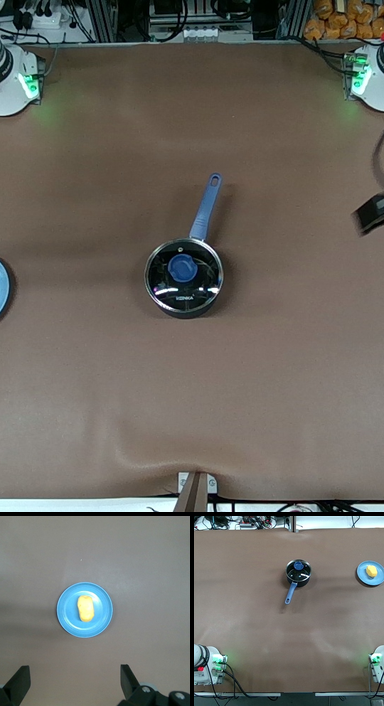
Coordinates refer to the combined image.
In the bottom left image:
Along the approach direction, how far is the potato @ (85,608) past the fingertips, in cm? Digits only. 35.6
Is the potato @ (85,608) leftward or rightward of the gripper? right
